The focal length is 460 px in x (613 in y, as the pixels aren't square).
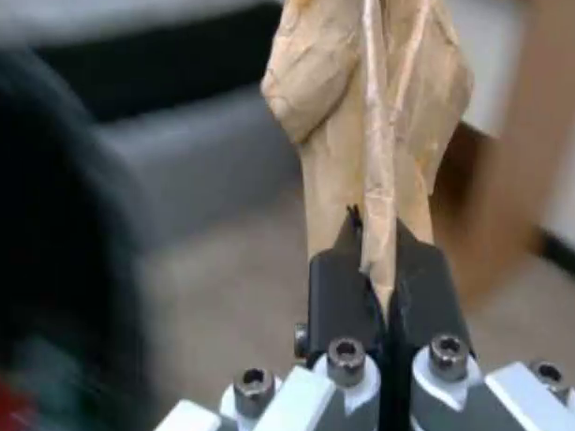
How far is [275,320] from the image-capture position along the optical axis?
770 millimetres

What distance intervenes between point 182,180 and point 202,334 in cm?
20.5

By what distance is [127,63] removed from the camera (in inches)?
28.63

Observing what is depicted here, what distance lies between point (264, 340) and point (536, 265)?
588 mm

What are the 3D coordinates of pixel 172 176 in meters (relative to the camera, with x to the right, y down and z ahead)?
(-0.191, -0.049, 0.790)

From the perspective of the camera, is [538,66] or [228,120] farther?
[228,120]

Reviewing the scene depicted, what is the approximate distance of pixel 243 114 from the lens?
2.810 feet

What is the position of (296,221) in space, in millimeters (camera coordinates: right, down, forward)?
(21, 10, 954)

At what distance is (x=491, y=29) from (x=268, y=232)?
1.630 ft

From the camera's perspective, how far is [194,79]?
2.642ft

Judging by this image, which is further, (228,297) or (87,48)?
(228,297)

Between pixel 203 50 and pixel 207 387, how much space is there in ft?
1.379

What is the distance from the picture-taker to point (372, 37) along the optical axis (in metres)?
0.124

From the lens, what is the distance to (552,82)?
0.681m

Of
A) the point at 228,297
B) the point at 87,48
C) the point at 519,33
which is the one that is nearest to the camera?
the point at 519,33

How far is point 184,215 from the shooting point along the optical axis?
834 mm

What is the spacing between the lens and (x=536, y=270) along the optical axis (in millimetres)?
896
